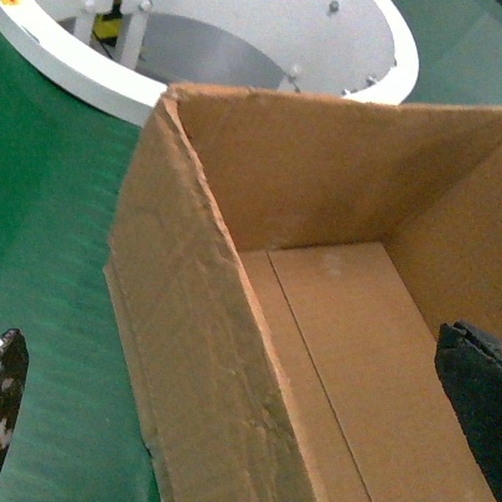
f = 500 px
To be in line with the cardboard box, the fingertips should slide 4 inches to the right.
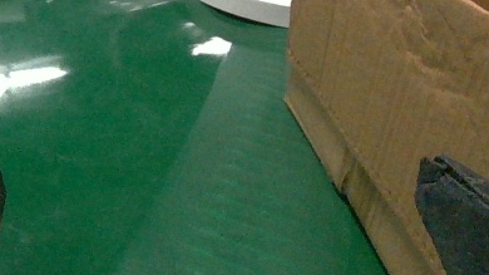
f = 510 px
To be in line with the cardboard box seen at (415, 62), the fingertips should slide 5 inches to the right.
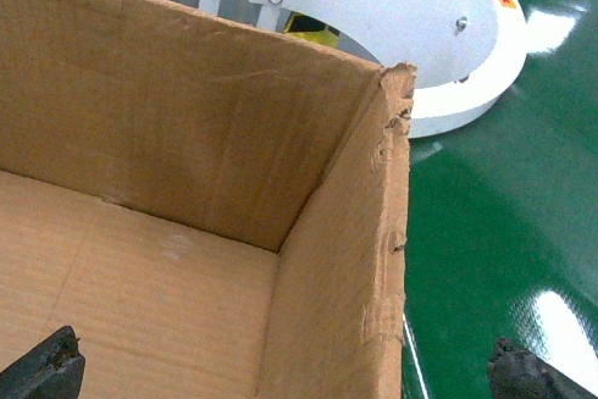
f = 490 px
To be in line with the cardboard box, the fingertips should slide 3 inches to the left.
